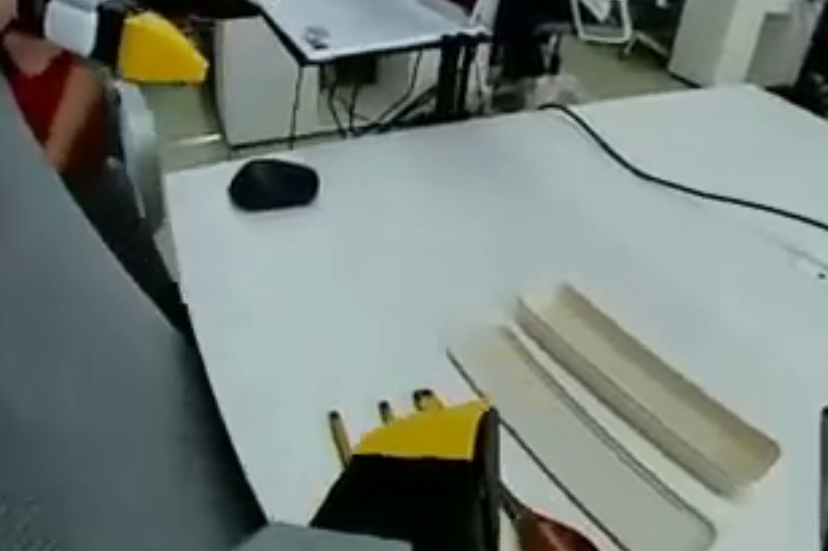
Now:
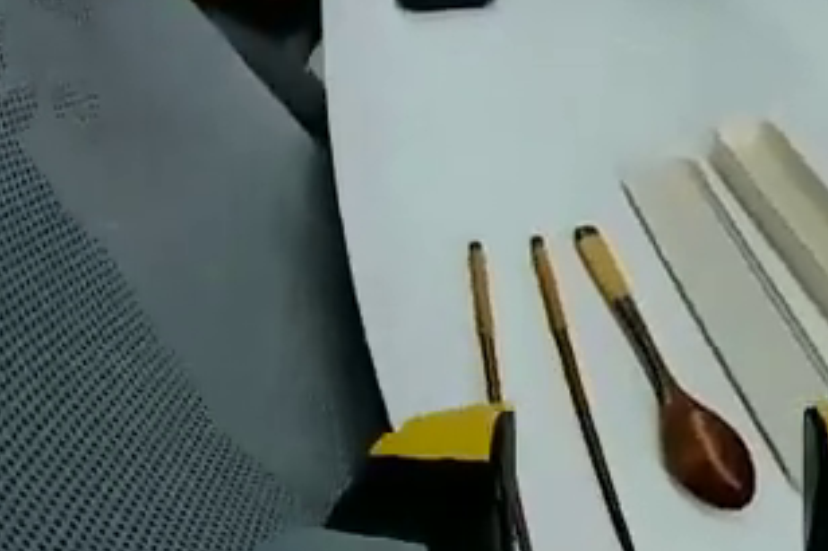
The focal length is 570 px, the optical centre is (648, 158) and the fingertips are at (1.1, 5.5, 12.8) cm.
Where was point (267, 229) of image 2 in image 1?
[145, 399]
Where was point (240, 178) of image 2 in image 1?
[119, 355]
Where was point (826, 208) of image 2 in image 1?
[624, 346]
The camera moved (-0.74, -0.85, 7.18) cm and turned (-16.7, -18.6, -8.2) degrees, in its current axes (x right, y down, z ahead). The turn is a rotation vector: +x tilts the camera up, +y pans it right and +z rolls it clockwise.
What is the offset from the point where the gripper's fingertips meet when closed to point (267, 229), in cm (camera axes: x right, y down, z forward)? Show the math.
In image 1: (145, 399)
Lens distortion: too large to triangulate
Depth by eye ≈ 25.4 cm
Right of the camera ≈ -20.4 cm
Down from the camera ≈ 3.8 cm
From the fingertips = (right, down, depth) − fingertips = (-20.4, 3.8, 25.4) − (1.1, 5.5, 12.8) = (-21.5, -1.7, 12.6) cm
Between the fingers? no
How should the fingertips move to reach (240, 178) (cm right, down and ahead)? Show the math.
In image 1: (119, 355)
Lens distortion: too large to triangulate
Depth by eye ≈ 24.7 cm
Right of the camera ≈ -21.8 cm
Down from the camera ≈ 1.1 cm
From the fingertips = (right, down, depth) − fingertips = (-21.8, 1.1, 24.7) − (1.1, 5.5, 12.8) = (-22.9, -4.4, 11.9) cm
Between the fingers? no
